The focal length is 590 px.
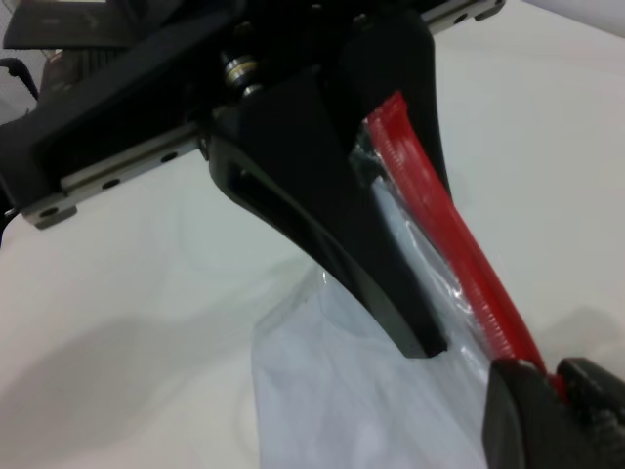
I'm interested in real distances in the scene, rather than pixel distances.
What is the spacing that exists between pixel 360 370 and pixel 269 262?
0.405 feet

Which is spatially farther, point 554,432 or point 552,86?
point 552,86

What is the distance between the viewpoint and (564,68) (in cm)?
42.9

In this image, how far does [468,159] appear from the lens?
409 mm

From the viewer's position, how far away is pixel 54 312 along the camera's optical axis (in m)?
0.50

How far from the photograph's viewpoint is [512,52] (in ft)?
1.55

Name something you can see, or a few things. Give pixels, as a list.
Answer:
- red zipper (448,245)

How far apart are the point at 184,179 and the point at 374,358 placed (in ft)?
0.98

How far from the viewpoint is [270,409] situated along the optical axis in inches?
13.44

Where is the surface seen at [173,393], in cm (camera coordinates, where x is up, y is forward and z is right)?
(-9.9, 38.2, -8.6)

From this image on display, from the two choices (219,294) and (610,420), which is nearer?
(610,420)

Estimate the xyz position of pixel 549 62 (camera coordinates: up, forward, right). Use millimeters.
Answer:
(131, 442, 178)

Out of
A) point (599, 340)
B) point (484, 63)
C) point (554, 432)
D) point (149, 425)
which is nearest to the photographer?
point (554, 432)

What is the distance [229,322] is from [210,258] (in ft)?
0.24

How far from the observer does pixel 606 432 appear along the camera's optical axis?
0.11m

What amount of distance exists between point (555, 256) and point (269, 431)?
18.5cm

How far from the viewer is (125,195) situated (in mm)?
587

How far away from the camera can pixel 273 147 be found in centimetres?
13.5
